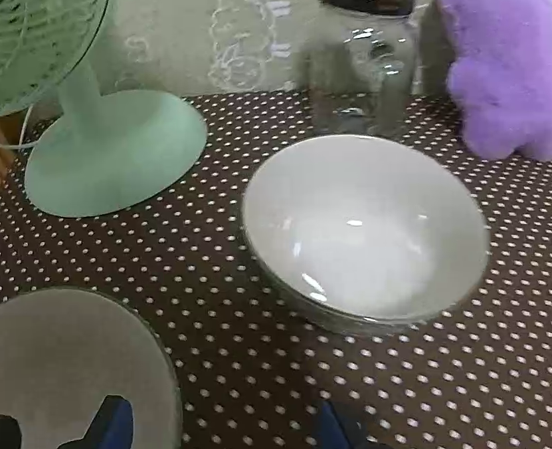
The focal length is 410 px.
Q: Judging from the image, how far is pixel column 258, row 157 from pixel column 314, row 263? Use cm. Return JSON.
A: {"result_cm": 13.3}
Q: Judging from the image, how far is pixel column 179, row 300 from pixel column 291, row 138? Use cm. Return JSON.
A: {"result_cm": 18.1}
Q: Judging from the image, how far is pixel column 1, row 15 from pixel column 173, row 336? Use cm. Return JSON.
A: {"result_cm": 20.0}
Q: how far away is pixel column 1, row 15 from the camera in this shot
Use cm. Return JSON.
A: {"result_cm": 14.4}
